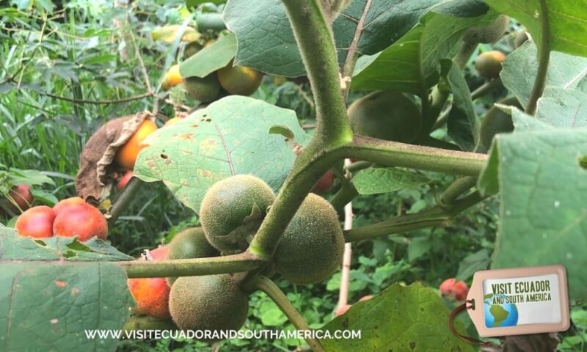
Estimate the distance that separates the ripe orange fruit at 134,145 and the green fuzzy fruit at 310,243.
14.6 inches

Along its longest axis, how long is the green fuzzy fruit at 310,243?
2.0 inches

how long the yellow-orange fruit at 152,291 is?
1.8 inches

What's the camera's distance to the large green leaf at 221,148?
24.2 inches

